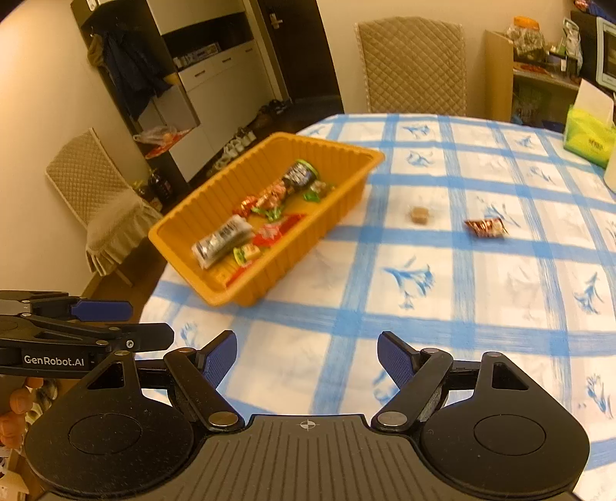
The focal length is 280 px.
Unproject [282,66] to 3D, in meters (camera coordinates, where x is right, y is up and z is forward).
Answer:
(-0.278, 2.196, 2.607)

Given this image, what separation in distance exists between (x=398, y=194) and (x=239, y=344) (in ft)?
0.915

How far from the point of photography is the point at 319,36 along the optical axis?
2179 millimetres

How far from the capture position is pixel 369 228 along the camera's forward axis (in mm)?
343

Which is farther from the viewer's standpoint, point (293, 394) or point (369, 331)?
point (369, 331)

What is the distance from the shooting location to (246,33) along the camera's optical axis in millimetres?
2173

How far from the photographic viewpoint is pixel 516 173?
1.136 feet

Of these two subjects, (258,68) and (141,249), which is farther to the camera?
(258,68)

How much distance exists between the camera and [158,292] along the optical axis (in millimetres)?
369

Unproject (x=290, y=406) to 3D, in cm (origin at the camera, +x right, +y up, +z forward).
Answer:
(-1.5, -12.3, 23.3)

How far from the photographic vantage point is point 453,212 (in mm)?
326

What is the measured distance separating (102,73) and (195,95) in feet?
2.610

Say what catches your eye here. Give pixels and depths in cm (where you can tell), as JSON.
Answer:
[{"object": "orange plastic tray", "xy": [270, 285], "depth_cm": 31.4}, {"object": "quilted chair", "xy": [414, 66], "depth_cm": 85.5}, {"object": "red-brown wrapped candy", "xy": [486, 228], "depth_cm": 28.1}, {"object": "green tissue box", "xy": [589, 141]}]

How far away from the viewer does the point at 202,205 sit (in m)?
0.393

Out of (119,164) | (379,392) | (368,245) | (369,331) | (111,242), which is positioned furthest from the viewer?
(119,164)

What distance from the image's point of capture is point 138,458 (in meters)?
0.039

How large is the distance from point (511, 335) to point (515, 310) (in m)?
0.029

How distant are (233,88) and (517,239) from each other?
264.7 cm
